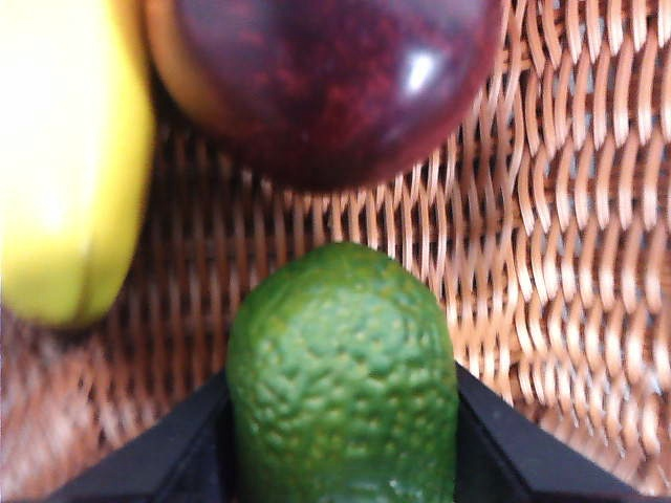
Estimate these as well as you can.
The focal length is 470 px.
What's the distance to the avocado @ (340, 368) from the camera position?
81 mm
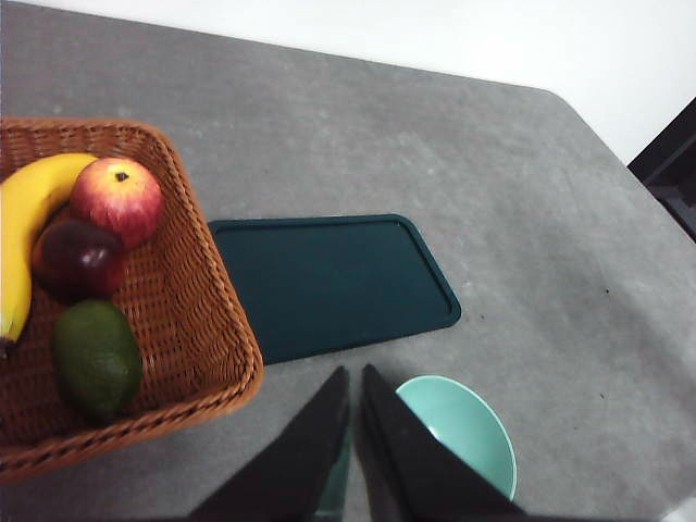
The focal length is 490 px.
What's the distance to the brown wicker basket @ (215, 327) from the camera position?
388 mm
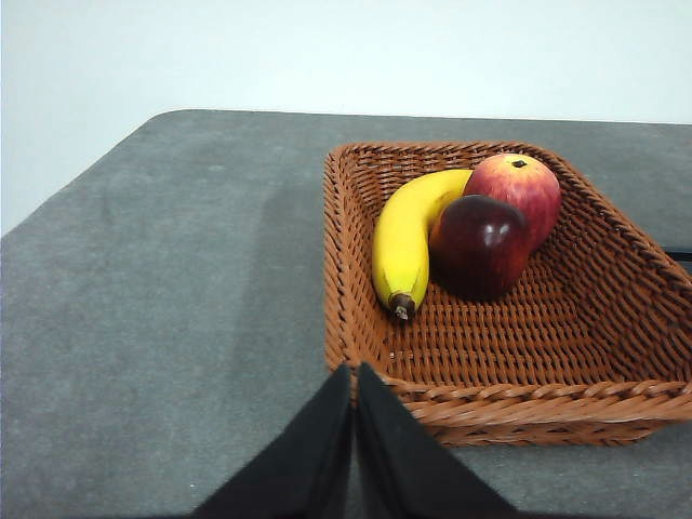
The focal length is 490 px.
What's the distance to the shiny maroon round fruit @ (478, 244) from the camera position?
302 mm
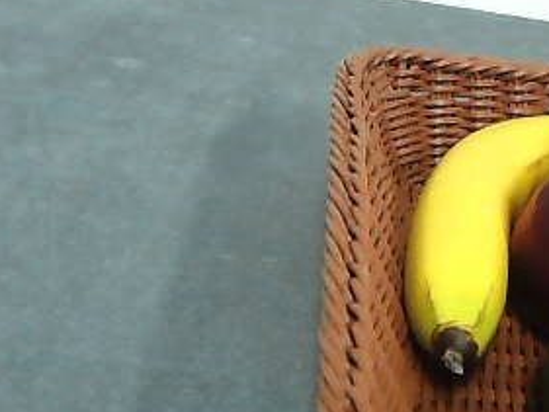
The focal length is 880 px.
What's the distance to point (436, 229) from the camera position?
311 mm
